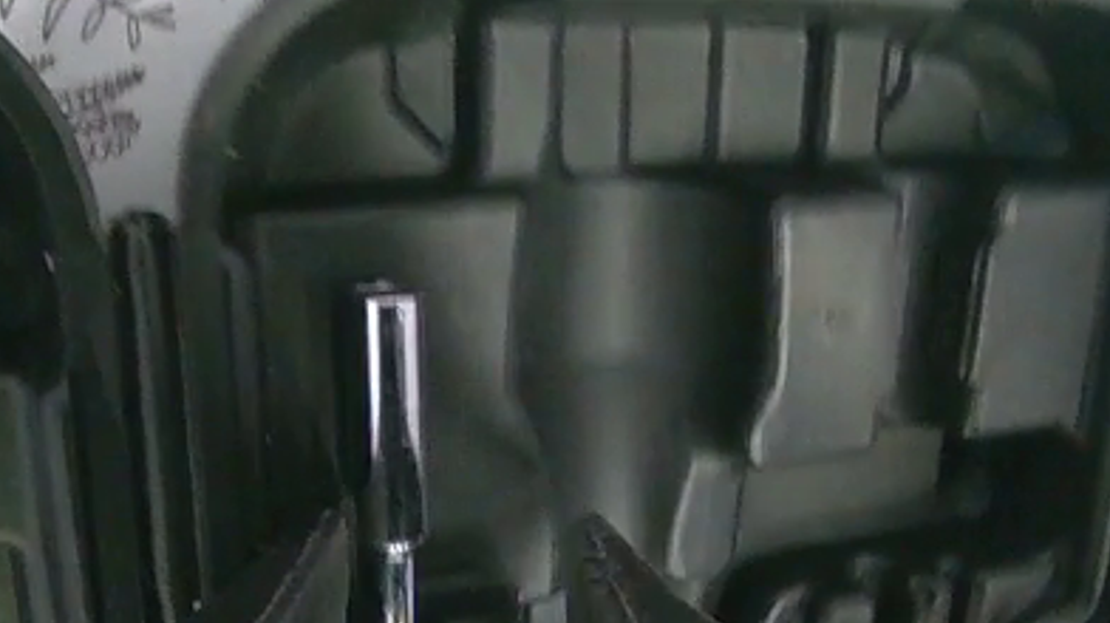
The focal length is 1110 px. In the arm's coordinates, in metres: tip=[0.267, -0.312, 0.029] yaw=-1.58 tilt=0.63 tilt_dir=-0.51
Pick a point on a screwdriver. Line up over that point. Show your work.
Screwdriver: pixel (392, 553)
Going straight down, the gripper lands at: (449, 534)
Error right in the picture ≈ -0.009 m
Error up in the picture ≈ 0.002 m
Picture right, in the arm's axes = (cos(yaw), sin(yaw)) = (cos(-1.58), sin(-1.58)) = (-0.009, -1.000)
Picture up, in the arm's axes = (-sin(yaw), cos(yaw)) = (1.000, -0.009)
Move = error right * picture right + error up * picture up = -0.009 * (-0.009, -1.000) + 0.002 * (1.000, -0.009) = (0.002, 0.009) m
Target = tip + move = (0.267, -0.312) + (0.002, 0.009) = (0.269, -0.303) m
Length of the move = sqrt(0.002^2 + 0.009^2) = 0.009 m
Already lined up (within 0.02 m)? 0.009 < 0.02, so yes
